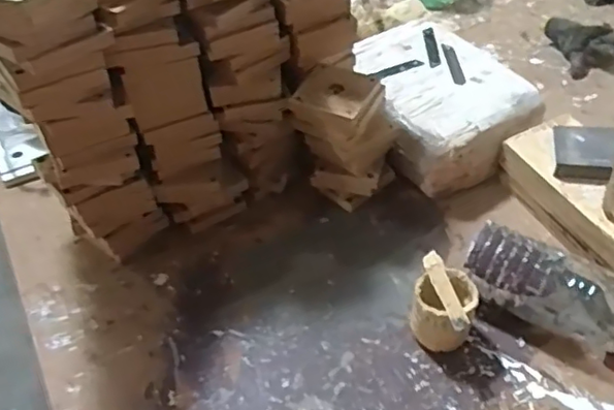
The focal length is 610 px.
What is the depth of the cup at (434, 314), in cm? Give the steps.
Edges: (447, 266), (447, 352)
Real size ≈ 9.3 cm
Size in pixels = 352 - 266 = 86 px
Depth = focal length · real size / size in pixels = 610 · 9.3 / 86 = 66.0 cm
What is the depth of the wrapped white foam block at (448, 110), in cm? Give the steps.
Edges: (417, 20), (480, 183)
Real size ≈ 25.7 cm
Size in pixels = √((480 - 417)² + (183 - 20)²) = 175 px
Depth = focal length · real size / size in pixels = 610 · 25.7 / 175 = 89.6 cm
